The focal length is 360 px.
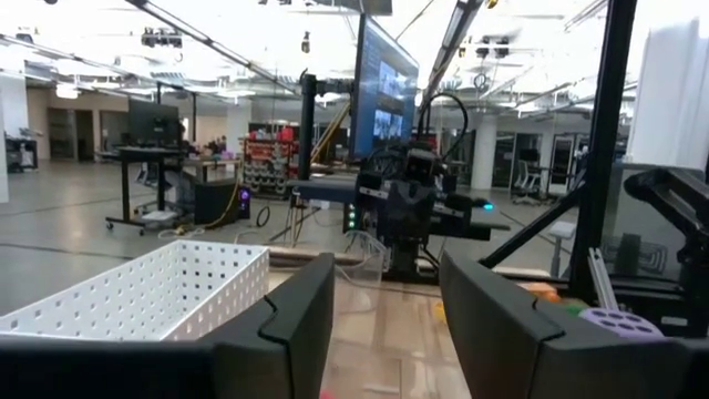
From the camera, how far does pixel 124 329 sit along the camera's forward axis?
43.3cm

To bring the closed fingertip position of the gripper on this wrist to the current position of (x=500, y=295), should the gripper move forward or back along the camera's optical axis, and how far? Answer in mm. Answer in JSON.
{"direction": "back", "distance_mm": 35}

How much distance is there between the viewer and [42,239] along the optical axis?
361.0 cm

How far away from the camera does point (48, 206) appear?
4.798 meters

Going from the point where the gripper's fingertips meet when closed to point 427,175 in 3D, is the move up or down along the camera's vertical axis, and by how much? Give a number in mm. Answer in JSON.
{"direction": "up", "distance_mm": 65}

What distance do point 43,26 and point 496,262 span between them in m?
6.928

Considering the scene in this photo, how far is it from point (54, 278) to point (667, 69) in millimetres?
5052

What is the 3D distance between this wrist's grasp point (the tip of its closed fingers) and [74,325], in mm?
400

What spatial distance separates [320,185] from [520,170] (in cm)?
429.6

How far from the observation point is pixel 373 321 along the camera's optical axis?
577 mm

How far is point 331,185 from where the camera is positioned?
1.327 meters

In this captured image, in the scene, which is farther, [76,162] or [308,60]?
[76,162]

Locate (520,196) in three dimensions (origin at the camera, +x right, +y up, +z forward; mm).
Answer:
(2202, 87, 4843)

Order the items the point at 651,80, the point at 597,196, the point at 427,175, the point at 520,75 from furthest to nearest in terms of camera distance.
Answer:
the point at 520,75 > the point at 651,80 > the point at 597,196 > the point at 427,175

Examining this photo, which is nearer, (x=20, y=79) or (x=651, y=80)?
(x=651, y=80)

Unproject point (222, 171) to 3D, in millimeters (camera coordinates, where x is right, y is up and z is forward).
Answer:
(-1907, 449, 5041)

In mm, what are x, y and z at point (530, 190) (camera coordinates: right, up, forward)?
(2332, 177, 4830)

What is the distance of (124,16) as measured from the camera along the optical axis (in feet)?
16.163

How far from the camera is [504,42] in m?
4.821

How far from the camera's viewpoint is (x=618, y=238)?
1650 millimetres

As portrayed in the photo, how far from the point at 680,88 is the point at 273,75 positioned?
4510mm

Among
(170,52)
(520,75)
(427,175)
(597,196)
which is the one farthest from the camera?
(170,52)

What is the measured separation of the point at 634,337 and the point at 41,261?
4.063 meters

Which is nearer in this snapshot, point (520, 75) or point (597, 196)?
point (597, 196)

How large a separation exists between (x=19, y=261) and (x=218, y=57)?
3.497 m

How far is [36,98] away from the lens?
5.469m

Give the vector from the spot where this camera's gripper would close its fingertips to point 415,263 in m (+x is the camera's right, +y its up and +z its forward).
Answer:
(0.117, -0.111, 0.670)
